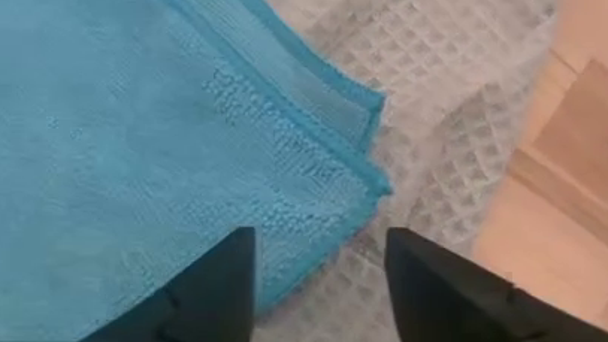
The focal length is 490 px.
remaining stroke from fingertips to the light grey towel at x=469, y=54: 3.1in
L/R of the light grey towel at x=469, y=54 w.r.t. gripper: Right
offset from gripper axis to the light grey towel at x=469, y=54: Right by 2.3in, up by 1.2in
